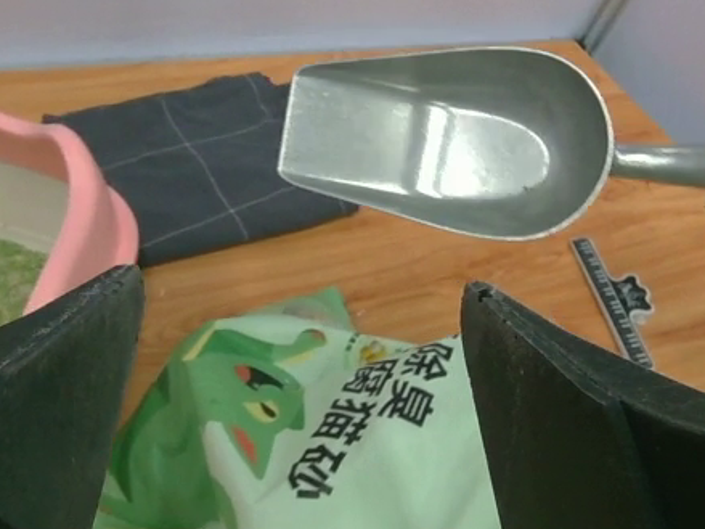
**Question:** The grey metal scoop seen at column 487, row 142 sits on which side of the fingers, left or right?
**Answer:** right

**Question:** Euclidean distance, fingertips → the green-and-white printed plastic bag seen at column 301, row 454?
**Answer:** about 0.173 m

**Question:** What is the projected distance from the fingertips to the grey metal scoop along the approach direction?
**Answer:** about 0.126 m

